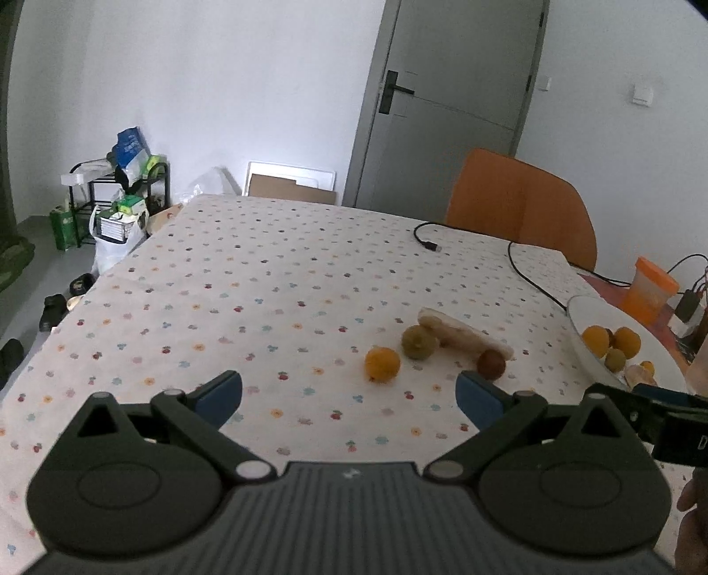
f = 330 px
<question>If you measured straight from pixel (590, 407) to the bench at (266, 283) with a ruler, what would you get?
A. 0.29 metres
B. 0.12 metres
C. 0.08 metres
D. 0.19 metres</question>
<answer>A</answer>
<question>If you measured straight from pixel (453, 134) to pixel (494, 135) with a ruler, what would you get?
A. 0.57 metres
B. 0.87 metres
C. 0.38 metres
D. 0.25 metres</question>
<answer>D</answer>
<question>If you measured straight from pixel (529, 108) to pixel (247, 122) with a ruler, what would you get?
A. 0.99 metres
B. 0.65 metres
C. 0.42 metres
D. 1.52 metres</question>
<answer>D</answer>
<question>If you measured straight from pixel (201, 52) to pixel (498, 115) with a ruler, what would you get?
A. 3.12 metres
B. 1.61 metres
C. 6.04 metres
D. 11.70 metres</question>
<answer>B</answer>
